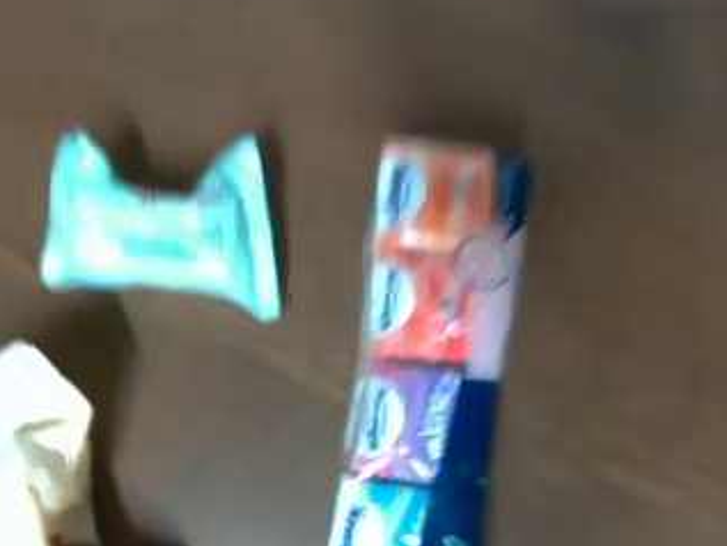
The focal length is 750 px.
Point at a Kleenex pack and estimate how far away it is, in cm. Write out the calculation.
Position in the image: (427, 423)
Endpoints: (348, 421), (491, 440)
Apparent size = sqrt((491 - 348)^2 + (440 - 421)^2) = 144 px
Real size ≈ 6.7 cm
Distance = focal length * real size / apparent size = 750 * 6.7 / 144 = 34.9 cm
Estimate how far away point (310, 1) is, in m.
0.434
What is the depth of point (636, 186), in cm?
41.4
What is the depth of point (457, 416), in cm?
33.8
